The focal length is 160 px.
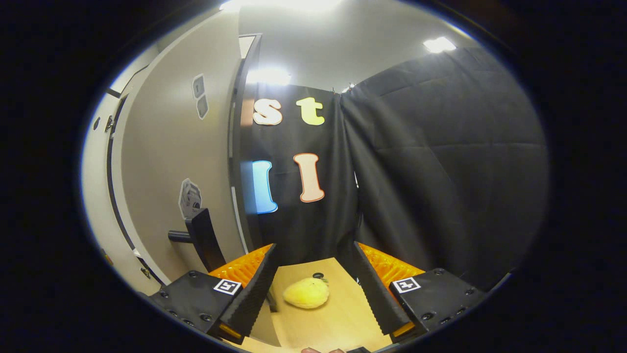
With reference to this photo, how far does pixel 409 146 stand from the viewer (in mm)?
631

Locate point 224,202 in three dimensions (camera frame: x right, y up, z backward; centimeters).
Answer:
(-15.7, -4.5, -23.7)

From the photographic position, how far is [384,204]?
2.557 ft

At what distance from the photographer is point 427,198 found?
1.823 ft

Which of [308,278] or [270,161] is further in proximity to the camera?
[270,161]

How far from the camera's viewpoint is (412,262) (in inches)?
22.56

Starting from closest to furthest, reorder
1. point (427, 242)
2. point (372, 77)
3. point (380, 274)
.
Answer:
point (380, 274) < point (427, 242) < point (372, 77)

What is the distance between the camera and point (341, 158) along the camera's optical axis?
101.9 centimetres

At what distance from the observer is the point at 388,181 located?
2.549ft

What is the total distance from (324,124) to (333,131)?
0.088 metres

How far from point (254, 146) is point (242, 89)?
1.747 feet

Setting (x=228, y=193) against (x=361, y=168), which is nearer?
(x=228, y=193)

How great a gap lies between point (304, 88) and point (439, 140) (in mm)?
985

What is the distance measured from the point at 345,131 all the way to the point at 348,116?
0.425 feet

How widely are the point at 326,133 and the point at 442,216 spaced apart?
34.71 inches

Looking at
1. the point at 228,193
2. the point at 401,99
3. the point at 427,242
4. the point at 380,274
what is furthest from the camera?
the point at 401,99

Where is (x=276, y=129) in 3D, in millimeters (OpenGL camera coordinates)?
(-216, 322, -823)

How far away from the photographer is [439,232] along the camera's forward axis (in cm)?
48.3

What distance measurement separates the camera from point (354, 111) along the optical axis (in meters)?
0.962

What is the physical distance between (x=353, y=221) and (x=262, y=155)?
2.415 ft

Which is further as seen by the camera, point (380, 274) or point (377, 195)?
point (377, 195)

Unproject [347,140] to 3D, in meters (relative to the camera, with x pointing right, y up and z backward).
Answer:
(0.228, 0.311, -1.040)

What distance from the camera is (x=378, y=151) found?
2.672 feet
